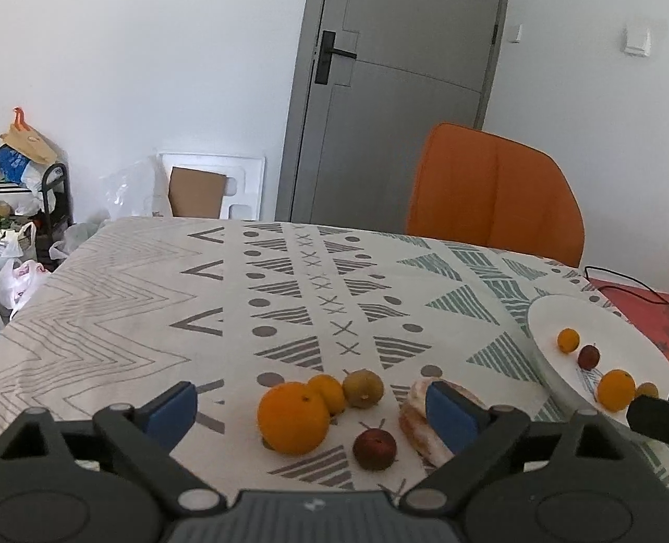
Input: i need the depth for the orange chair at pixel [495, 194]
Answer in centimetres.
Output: About 80.4 cm from the camera.
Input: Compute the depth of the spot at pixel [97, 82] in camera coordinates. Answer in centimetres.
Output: Roughly 127.4 cm.
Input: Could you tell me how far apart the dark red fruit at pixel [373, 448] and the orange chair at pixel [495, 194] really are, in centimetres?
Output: I get 74.3 cm.
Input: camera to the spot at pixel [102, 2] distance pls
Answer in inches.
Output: The depth is 43.5 in.
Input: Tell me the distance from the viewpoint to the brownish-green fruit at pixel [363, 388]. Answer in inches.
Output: Estimated at 9.4 in.
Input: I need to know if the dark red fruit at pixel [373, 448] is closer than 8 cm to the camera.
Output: No.
